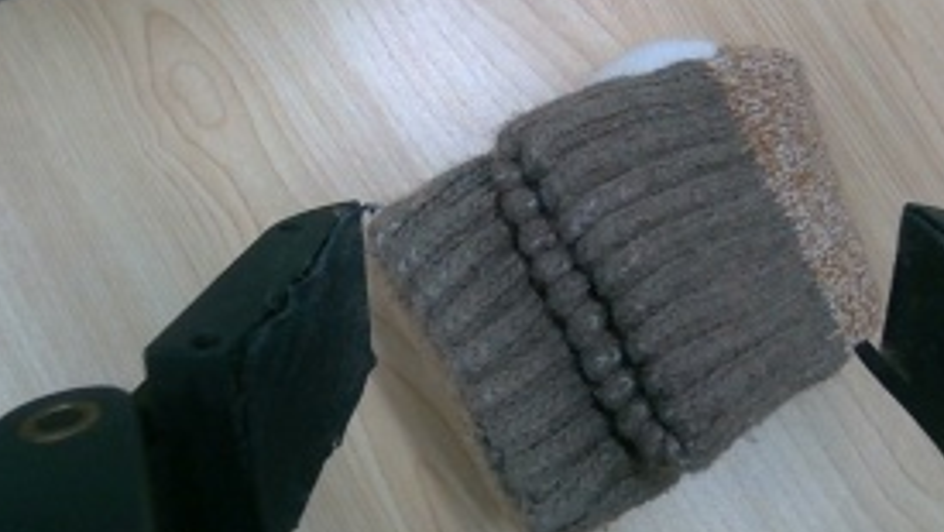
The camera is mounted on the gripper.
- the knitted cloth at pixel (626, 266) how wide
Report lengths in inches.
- 3.1 in
